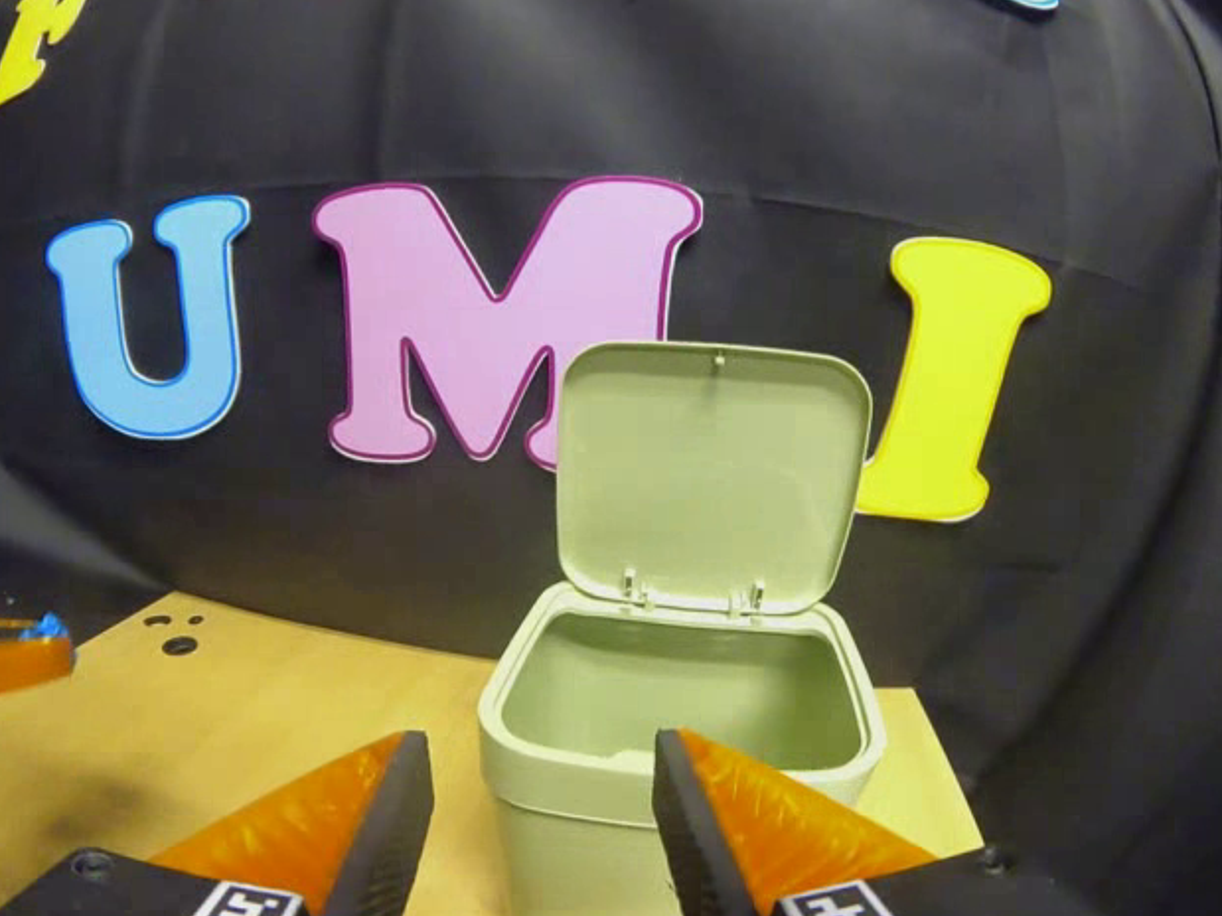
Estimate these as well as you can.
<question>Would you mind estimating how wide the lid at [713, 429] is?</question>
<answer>roughly 7.3 inches</answer>
